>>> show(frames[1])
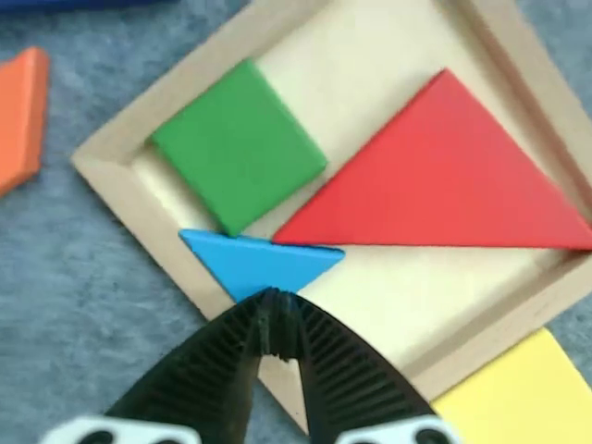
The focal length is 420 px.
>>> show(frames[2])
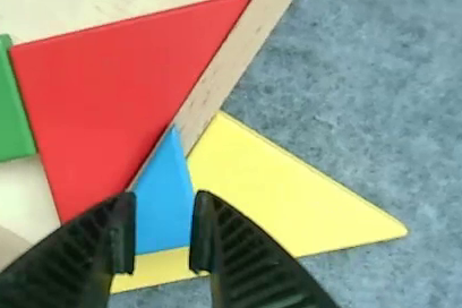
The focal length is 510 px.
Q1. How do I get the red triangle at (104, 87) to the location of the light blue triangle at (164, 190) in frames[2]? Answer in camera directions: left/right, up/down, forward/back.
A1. right 0.017 m, down 0.029 m, back 0.001 m

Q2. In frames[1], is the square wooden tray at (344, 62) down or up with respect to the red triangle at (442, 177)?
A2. up

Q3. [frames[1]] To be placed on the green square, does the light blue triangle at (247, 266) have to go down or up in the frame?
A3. up

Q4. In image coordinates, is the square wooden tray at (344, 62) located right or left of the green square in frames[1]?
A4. right

